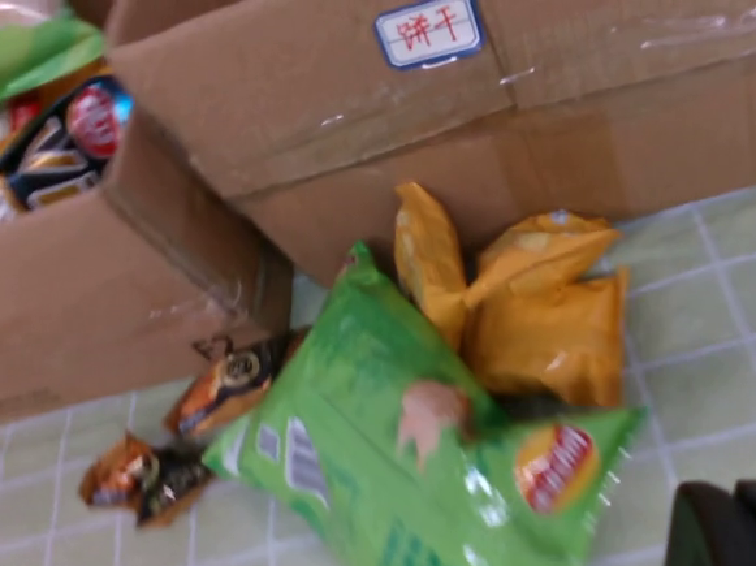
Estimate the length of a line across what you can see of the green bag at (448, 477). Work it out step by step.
True size ≈ 15.7 cm
Endpoints: (280, 378), (586, 558)
Apparent size = √((586 - 280)² + (558 - 378)²) = 355 px
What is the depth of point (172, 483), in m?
0.41
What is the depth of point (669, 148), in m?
0.36
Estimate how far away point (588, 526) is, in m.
0.29
